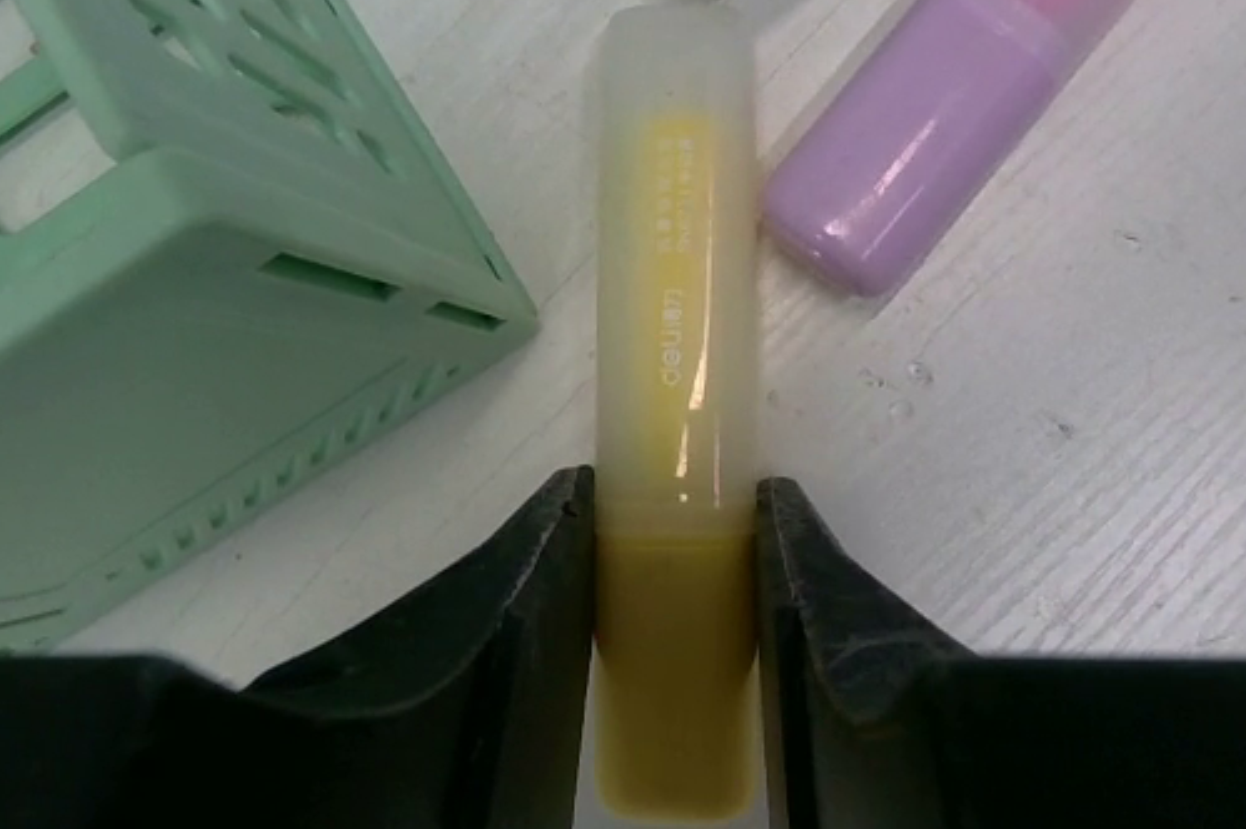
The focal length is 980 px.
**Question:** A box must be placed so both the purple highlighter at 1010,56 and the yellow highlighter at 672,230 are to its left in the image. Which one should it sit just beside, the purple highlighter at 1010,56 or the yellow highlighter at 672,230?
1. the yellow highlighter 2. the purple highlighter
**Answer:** 2. the purple highlighter

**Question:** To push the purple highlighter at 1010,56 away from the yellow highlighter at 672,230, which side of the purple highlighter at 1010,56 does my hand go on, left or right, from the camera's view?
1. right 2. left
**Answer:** 2. left

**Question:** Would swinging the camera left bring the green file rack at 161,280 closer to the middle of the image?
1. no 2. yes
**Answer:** 2. yes

